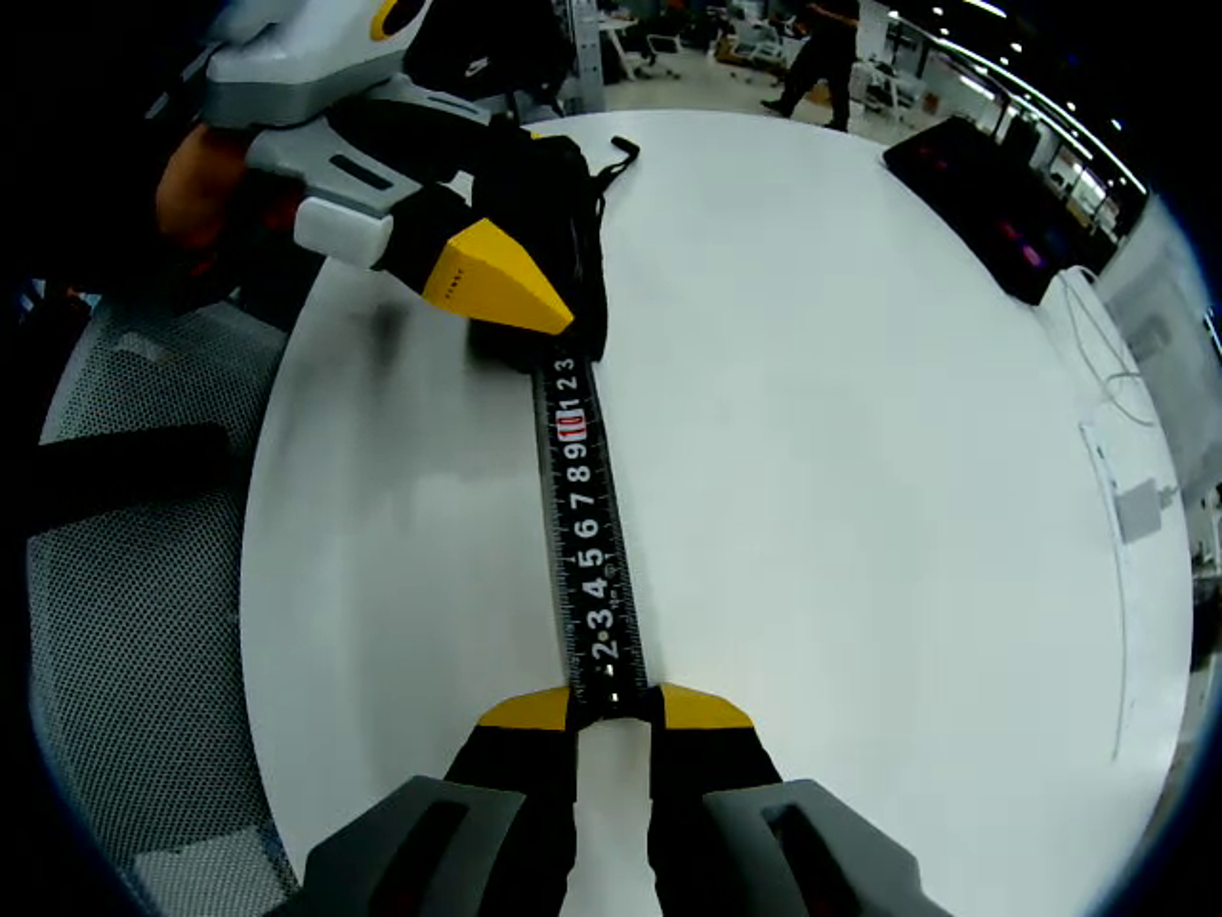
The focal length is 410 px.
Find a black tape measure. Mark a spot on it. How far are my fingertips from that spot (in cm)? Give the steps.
Where the fingertips would meet: pixel (626, 673), depth ≈ 12.5 cm
Black tape measure: pixel (596, 610), depth ≈ 11.4 cm
Ahead = object depth - fingertip depth = 11.4 - 12.5 = -1.1 cm
Right of the fingertips ≈ -0.9 cm
Down from the fingertips ≈ -2.6 cm
Total distance = √(ahead² + right² + down²) = √((-1.1)² + (-0.9)² + (-2.6)²) = 3.0 cm
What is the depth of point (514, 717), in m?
0.082
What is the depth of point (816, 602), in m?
0.132
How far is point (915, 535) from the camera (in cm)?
13.7
